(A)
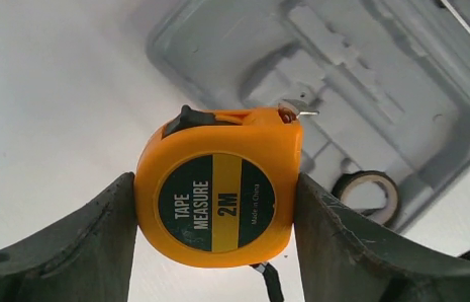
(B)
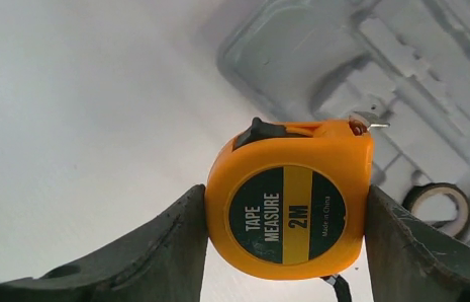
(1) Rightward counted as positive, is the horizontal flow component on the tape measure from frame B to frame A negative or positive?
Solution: Negative.
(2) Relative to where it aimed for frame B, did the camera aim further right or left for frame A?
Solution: Right.
